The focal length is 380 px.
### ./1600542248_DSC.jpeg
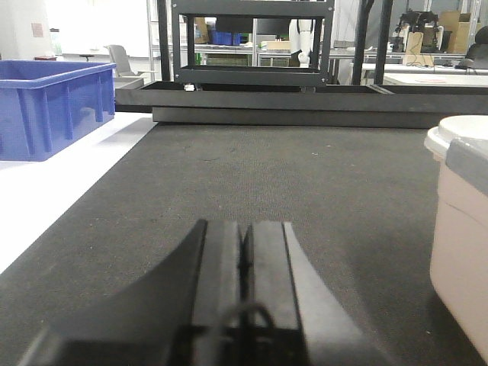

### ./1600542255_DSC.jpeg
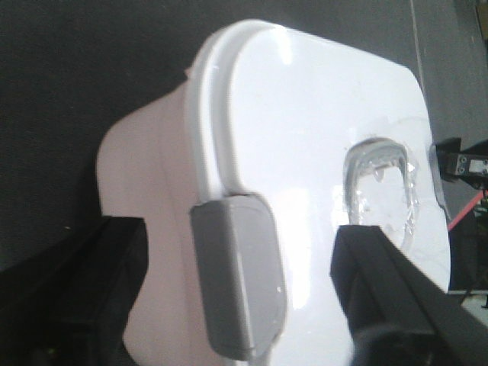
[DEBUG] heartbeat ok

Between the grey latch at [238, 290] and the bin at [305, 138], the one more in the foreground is the grey latch.
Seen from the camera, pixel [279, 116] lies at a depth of 18.8 cm.
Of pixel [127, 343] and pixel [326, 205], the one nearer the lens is pixel [326, 205].
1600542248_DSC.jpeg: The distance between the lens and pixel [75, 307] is 33.0 cm.
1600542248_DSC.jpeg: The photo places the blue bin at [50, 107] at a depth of 76.5 cm.
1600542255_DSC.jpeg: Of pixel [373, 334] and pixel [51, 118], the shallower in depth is pixel [373, 334].
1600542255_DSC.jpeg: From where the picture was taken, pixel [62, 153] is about 27.4 cm away.
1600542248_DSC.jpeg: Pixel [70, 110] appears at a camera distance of 83.7 cm.
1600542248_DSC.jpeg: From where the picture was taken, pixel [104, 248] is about 42.2 cm away.
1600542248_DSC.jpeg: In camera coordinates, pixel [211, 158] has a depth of 73.7 cm.
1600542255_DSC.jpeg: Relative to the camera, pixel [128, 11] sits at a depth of 33.9 cm.
